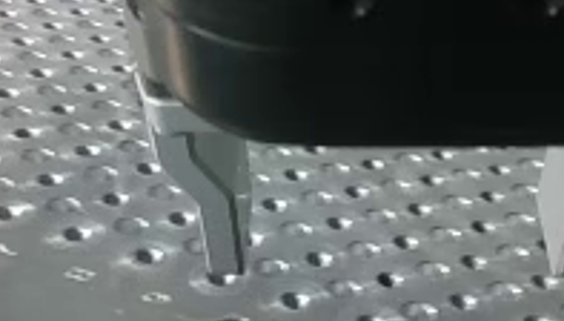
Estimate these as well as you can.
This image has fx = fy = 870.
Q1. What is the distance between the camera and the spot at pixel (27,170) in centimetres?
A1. 25.3 cm

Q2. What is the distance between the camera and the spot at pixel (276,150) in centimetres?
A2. 28.3 cm

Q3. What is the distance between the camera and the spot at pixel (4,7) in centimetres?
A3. 35.9 cm

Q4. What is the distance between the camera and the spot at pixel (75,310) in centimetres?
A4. 20.2 cm

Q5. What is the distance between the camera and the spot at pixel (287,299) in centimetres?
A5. 21.5 cm

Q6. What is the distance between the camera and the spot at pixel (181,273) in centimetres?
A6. 21.9 cm

